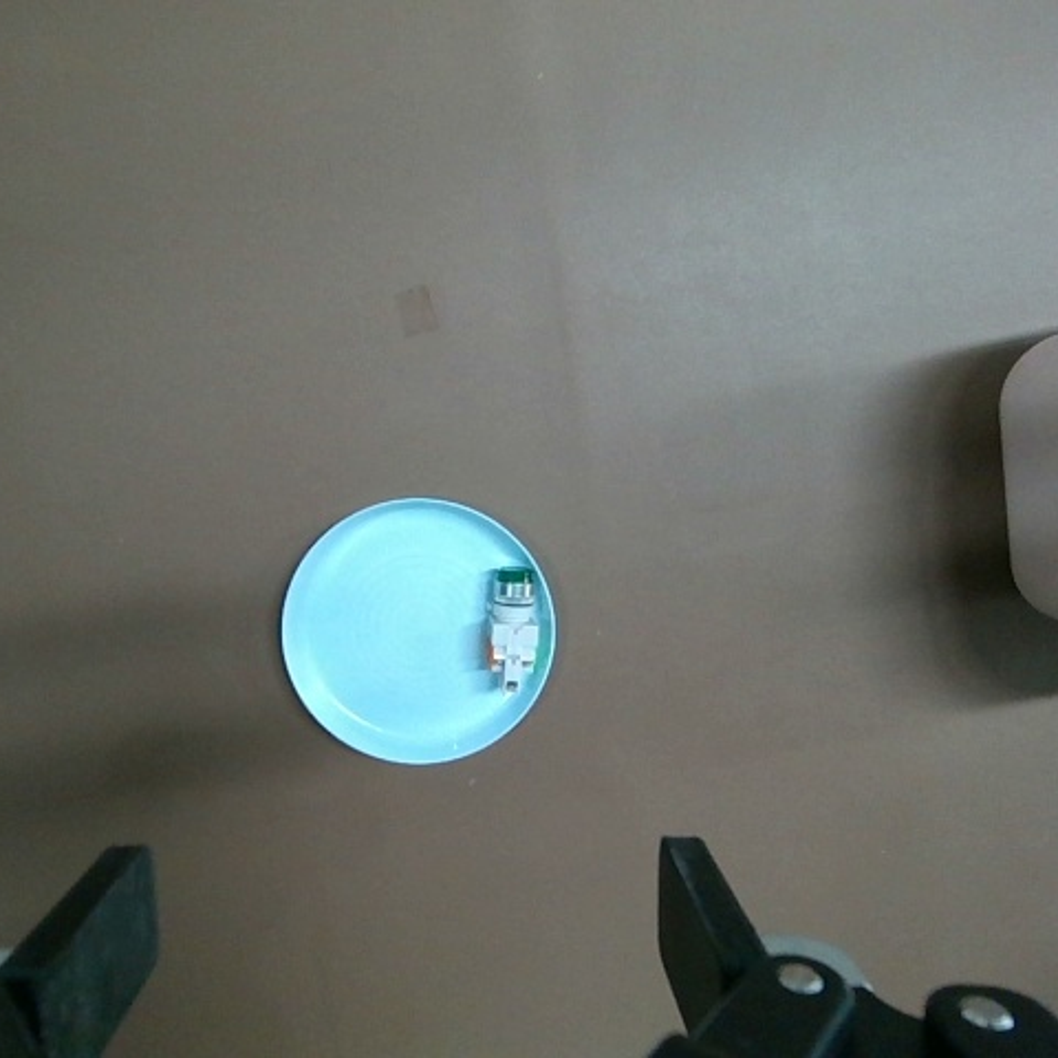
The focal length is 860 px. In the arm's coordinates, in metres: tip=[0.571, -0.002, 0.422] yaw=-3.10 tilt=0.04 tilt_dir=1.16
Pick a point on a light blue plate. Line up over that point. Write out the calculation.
Light blue plate: pixel (386, 596)
Going straight down, the gripper lands at: (462, 553)
Offset right in the image ≈ -0.052 m
Offset up in the image ≈ -0.028 m
Image right, in the arm's axes = (cos(yaw), sin(yaw)) = (cos(-3.10), sin(-3.10)) = (-0.999, -0.042)
Image up, in the arm's axes = (-sin(yaw), cos(yaw)) = (0.042, -0.999)
Move = offset right * image right + offset up * image up = -0.052 * (-0.999, -0.042) + (-0.028) * (0.042, -0.999) = (0.051, 0.030) m
New position = tip + move = (0.571, -0.002) + (0.051, 0.030) = (0.622, 0.028) m
Distance to move = sqrt(0.051^2 + 0.030^2) = 0.059 m
Lined up before moving (within 0.02 m)? 0.059 >= 0.02, so no
